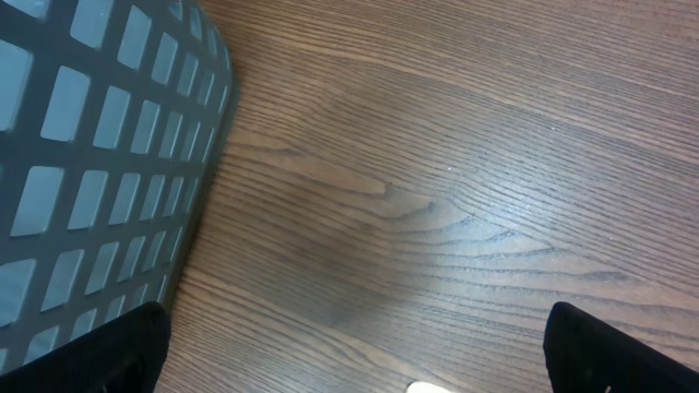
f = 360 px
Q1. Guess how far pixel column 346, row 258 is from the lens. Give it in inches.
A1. Approximately 11.1 in.

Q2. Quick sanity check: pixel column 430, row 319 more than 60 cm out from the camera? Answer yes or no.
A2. No

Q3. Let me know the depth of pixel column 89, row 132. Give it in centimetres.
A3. 14.0 cm or so.

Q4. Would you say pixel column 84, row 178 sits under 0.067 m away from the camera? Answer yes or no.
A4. No

